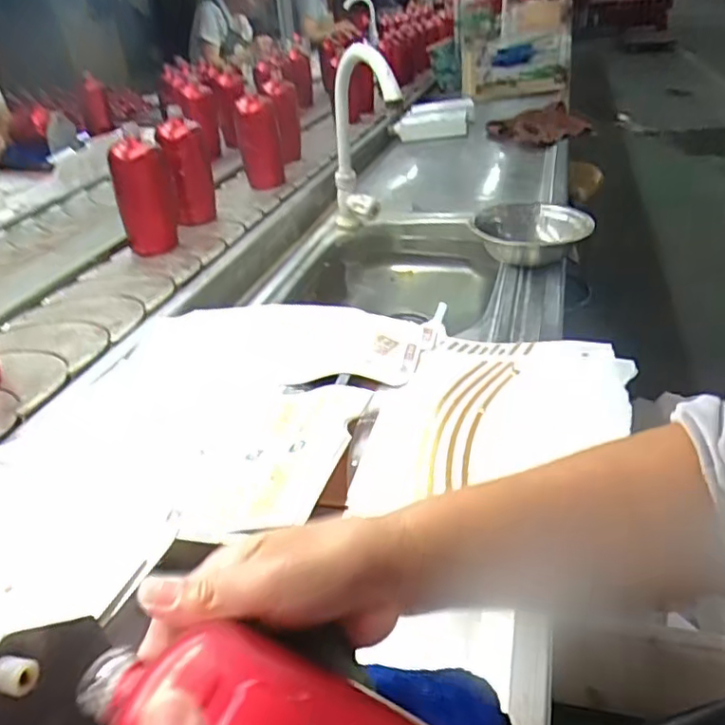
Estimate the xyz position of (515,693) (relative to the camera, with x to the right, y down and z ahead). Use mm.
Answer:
(103, 222, 414)

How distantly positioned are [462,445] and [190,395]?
29.4 centimetres

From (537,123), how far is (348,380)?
49.20 inches

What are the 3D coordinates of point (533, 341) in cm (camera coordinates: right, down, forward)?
(18.6, -2.3, 67.0)

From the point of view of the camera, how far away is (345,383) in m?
0.616

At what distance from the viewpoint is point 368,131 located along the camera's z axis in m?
1.904

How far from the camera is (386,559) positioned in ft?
0.913

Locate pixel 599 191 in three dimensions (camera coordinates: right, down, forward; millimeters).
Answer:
(770, -557, 2008)

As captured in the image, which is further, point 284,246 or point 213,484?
point 284,246

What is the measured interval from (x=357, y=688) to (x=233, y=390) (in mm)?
434

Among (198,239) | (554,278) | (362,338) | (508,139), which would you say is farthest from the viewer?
(508,139)

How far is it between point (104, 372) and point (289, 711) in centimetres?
55.6

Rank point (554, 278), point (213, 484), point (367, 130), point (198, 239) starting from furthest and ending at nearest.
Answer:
point (367, 130)
point (198, 239)
point (554, 278)
point (213, 484)

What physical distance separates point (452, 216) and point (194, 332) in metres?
0.538

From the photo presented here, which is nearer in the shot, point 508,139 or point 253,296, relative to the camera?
point 253,296

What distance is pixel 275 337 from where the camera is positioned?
2.368 feet

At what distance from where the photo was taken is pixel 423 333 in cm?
69.8

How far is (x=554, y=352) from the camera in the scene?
25.23 inches

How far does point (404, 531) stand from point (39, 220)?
119.5cm

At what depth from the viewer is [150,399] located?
2.124ft

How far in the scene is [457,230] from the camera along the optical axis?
3.549 ft

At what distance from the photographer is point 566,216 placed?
2.926 feet

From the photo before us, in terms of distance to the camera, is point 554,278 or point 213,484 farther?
point 554,278
